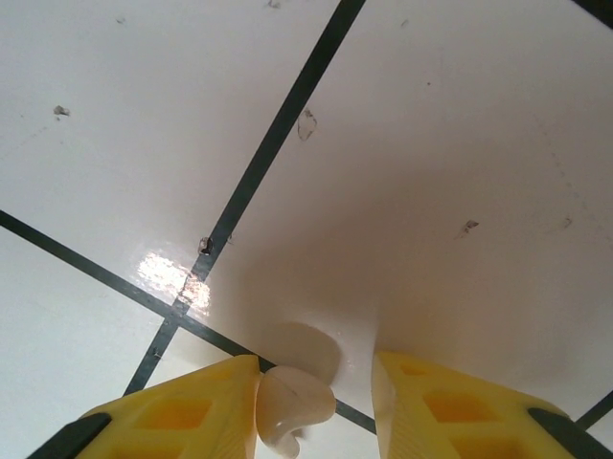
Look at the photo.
1. Judge whether the spot at 277,52 lies more than 10 centimetres away from the camera.
No.
2. Not the pixel distance, the real one: how far is the tiny cream plastic earbud near 292,406 from the spot at 543,89?
8.3 centimetres.
3. At what distance from the camera does the tiny cream plastic earbud near 292,406 appear?
8.6 centimetres.
4. distance camera the spot at 307,232
8.3 centimetres.
